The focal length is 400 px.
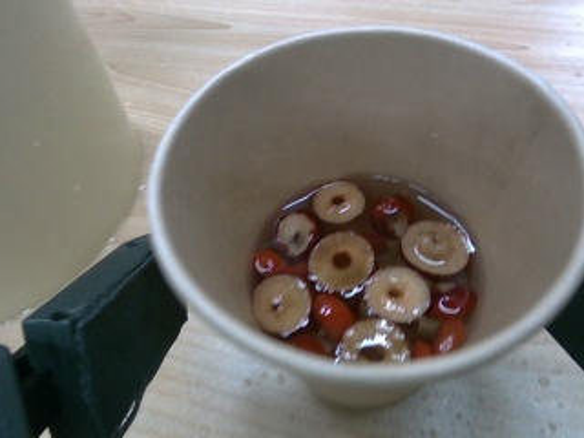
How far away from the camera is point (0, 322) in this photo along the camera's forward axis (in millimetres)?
152

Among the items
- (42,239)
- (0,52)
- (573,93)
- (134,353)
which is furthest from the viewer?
(573,93)

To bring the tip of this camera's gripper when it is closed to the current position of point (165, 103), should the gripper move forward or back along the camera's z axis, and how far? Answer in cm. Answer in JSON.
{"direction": "forward", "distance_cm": 10.6}

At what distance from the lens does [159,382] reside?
13.1 centimetres

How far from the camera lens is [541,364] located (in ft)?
0.38

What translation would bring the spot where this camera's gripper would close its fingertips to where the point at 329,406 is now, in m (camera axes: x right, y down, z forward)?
(-0.008, 0.050, 0.008)

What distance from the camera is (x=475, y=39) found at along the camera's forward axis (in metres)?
0.21

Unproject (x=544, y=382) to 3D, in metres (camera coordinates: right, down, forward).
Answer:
(0.076, 0.049, 0.112)

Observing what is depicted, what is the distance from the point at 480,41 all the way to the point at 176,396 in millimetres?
227

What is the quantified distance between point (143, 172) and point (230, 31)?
11.8cm

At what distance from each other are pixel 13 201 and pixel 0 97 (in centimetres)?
3.1

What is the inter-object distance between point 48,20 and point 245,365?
12.4cm

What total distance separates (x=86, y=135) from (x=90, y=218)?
3.1 centimetres

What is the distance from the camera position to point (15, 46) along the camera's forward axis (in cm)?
11.8

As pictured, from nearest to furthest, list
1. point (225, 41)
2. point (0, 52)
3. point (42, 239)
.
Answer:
1. point (0, 52)
2. point (42, 239)
3. point (225, 41)

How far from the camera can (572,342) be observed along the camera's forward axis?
0.07 meters

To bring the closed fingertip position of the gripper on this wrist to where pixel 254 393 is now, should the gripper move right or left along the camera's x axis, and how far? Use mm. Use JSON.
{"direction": "left", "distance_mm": 30}

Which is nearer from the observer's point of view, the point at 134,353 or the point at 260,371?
the point at 134,353

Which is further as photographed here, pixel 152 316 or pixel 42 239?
pixel 42 239

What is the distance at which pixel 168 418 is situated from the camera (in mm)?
125

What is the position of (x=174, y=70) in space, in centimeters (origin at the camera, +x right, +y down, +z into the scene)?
(-6.7, -8.5, 23.4)

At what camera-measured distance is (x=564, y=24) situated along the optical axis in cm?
21.1

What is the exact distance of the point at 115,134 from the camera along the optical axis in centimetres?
16.8

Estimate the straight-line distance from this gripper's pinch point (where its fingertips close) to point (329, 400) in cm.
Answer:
5.0

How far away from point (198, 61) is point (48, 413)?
0.21 meters

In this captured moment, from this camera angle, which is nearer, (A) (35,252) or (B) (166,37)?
(A) (35,252)

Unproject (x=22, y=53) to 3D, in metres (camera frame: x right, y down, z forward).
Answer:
(-0.077, -0.047, 0.120)
